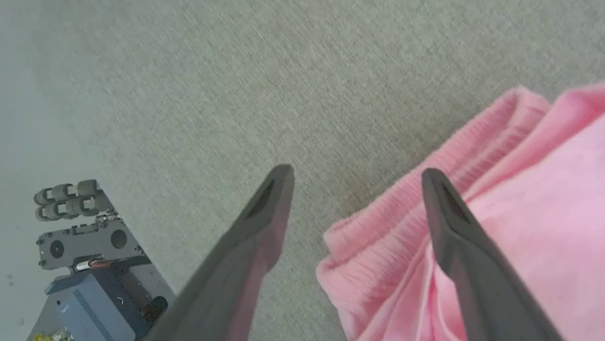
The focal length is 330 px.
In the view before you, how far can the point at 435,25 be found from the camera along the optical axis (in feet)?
0.48

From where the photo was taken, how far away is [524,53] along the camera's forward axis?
0.13m

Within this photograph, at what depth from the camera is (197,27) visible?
18.9 centimetres

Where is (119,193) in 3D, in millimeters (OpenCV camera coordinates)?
(-114, 14, 223)

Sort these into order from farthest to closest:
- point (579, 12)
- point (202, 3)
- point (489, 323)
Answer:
point (202, 3)
point (579, 12)
point (489, 323)

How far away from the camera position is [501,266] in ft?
0.22

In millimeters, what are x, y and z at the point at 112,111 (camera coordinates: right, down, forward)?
(-118, -37, 219)

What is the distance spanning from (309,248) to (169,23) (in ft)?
0.50

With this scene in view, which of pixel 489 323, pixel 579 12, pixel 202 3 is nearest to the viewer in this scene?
pixel 489 323

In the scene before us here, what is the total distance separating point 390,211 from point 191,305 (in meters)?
0.11

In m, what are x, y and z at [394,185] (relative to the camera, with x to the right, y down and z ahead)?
(0.043, 0.007, 0.151)

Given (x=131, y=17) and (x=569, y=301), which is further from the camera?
(x=131, y=17)

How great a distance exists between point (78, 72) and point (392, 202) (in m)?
0.22

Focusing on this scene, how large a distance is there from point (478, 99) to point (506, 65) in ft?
0.07

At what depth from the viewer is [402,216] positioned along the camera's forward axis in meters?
0.15

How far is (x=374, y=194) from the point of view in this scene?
0.16 m

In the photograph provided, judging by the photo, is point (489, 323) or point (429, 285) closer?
point (489, 323)

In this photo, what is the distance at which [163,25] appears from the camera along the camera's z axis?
0.20m

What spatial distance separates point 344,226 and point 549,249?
9.1cm

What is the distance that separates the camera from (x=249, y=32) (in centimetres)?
17.8

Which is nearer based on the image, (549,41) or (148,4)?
(549,41)

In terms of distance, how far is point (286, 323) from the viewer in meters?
0.18

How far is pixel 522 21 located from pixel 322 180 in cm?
12.0
